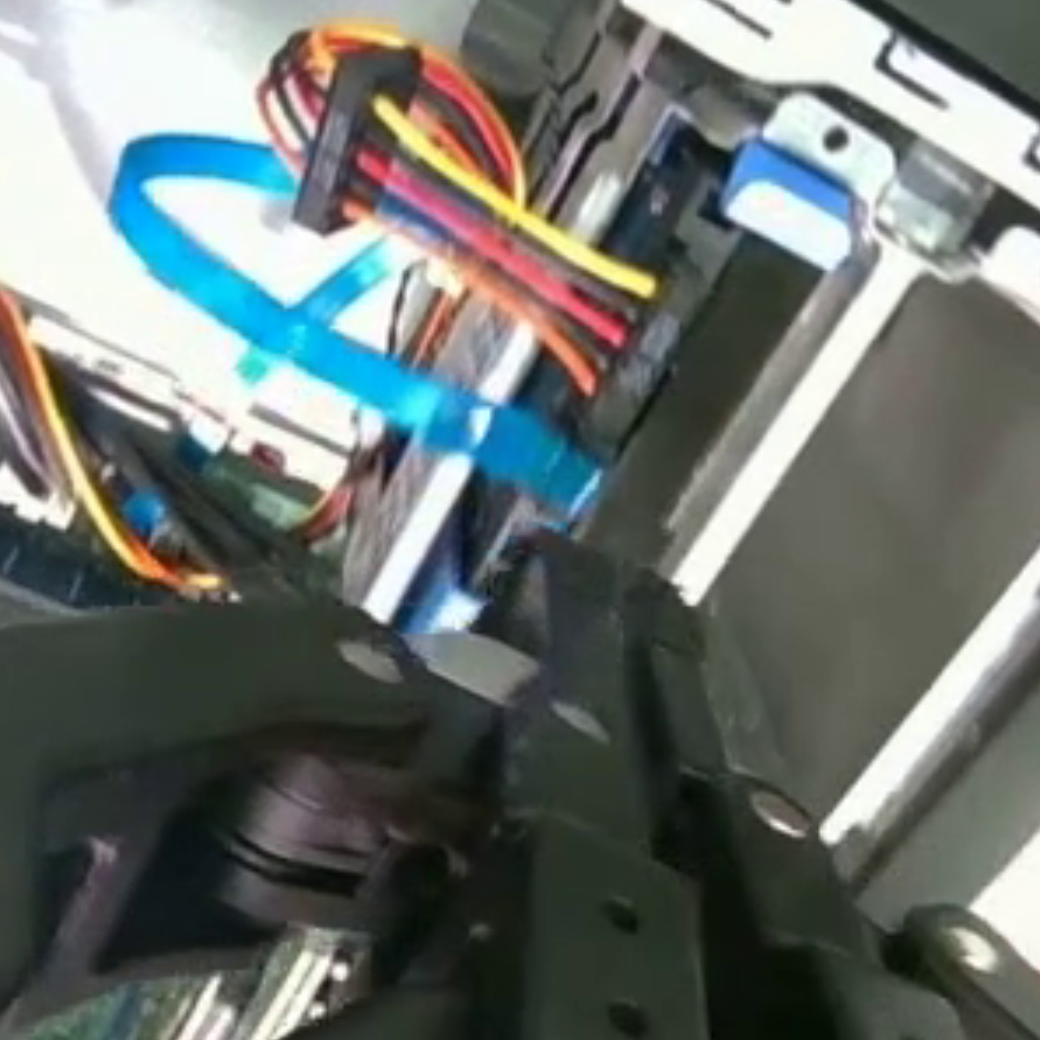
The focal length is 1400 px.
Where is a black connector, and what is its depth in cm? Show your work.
Position in the image: (376, 71)
Endpoints: (318, 233), (388, 50)
Span in the image = sqrt((388 - 318)^2 + (233 - 50)^2) = 196 px
Real span: about 2.5 cm
Depth = focal length * real span / span in the image = 1400 * 2.5 / 196 = 17.9 cm
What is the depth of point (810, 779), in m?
0.28
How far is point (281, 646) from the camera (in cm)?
10.8
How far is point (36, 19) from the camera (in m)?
0.30
